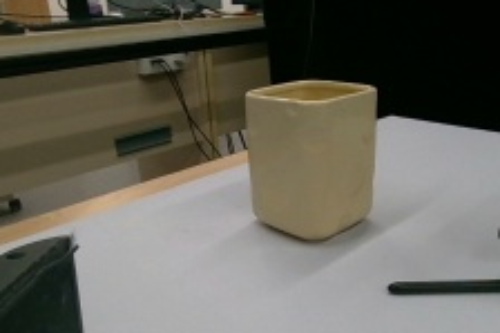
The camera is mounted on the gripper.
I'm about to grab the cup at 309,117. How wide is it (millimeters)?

97

